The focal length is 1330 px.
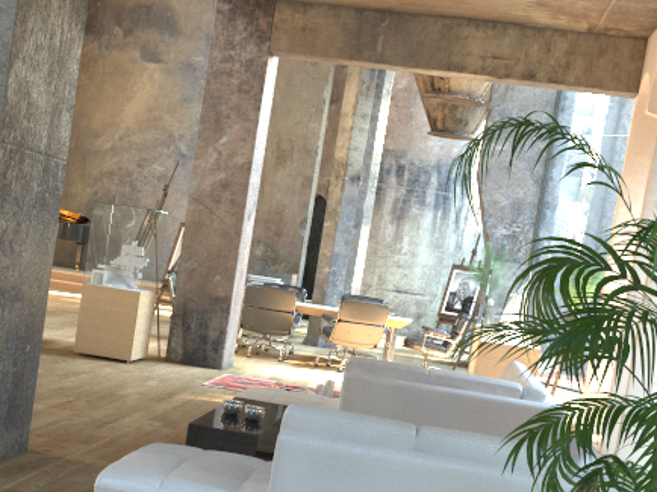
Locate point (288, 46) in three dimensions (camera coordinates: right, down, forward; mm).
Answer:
(-428, -2028, 13862)

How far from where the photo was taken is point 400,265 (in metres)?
27.1

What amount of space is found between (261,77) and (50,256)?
6909mm

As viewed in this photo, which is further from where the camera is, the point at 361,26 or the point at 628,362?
the point at 361,26

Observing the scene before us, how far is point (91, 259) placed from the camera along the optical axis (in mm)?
38077

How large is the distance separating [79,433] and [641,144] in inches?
292

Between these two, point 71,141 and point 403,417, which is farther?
point 71,141

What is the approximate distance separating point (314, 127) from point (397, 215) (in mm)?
6631

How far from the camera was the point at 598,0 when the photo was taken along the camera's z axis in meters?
12.1

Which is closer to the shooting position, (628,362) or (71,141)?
(628,362)

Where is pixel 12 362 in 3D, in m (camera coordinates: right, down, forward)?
(-1.65, 0.61, 6.83)

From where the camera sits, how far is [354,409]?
8.36m

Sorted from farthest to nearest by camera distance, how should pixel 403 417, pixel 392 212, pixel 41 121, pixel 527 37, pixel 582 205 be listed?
pixel 582 205 > pixel 392 212 > pixel 527 37 > pixel 403 417 > pixel 41 121

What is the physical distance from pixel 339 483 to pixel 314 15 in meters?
9.36

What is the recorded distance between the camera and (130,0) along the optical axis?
2778 cm

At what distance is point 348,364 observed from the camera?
8.49m

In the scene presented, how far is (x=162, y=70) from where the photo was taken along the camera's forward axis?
27.7 m

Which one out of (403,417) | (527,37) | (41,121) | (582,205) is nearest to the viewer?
(41,121)

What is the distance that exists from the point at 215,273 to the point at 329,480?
29.2 ft

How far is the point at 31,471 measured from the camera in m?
6.69

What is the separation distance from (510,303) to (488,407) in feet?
68.6

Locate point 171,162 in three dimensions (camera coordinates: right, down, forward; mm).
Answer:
(-3265, -1727, 27724)

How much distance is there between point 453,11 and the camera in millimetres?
13385
